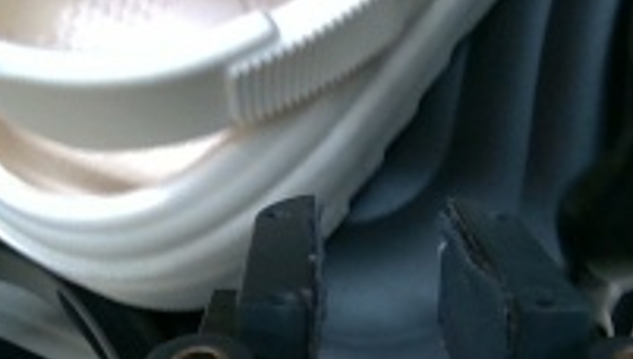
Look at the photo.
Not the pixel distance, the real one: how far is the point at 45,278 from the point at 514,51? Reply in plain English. In the real scene, the point at 45,278 and the point at 514,51 are separated by 13.0 centimeters, point to point.
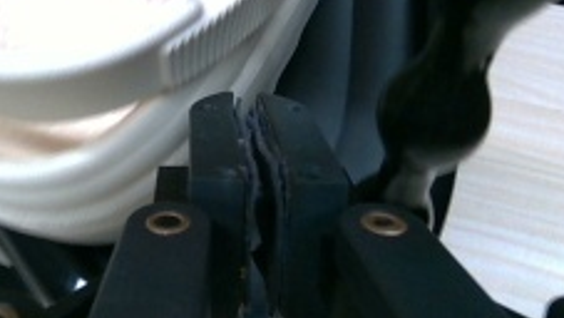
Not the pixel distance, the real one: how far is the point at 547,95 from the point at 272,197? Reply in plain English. In the real scene, the point at 547,95 and the point at 272,197 are separated by 34.1 centimeters, point to point.
